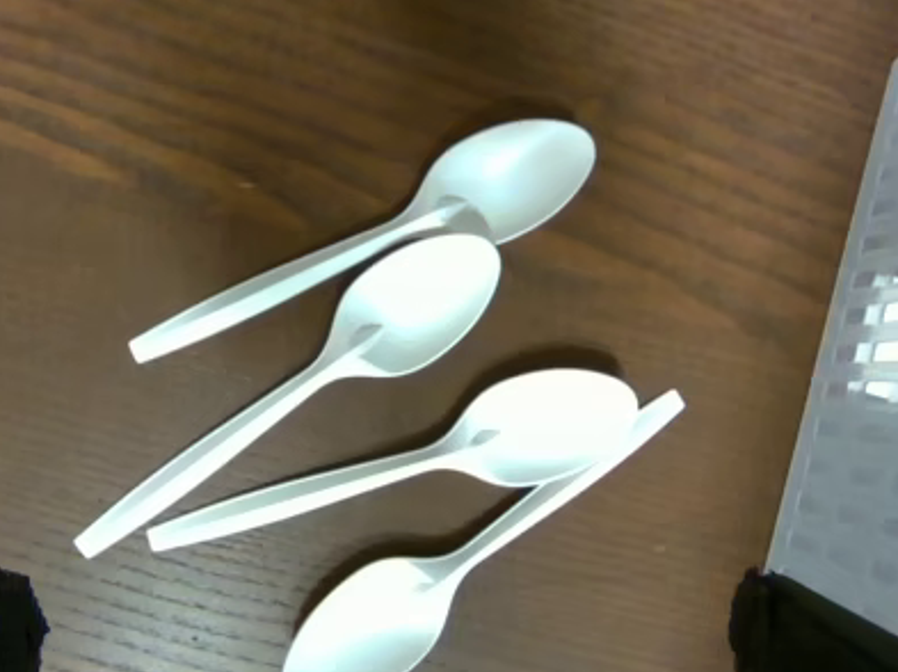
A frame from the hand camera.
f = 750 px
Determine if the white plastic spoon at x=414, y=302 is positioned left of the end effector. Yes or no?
no
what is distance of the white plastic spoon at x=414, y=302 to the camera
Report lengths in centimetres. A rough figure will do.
About 25cm.
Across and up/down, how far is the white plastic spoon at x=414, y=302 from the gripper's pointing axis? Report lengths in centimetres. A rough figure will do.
Right by 1cm and down by 2cm.
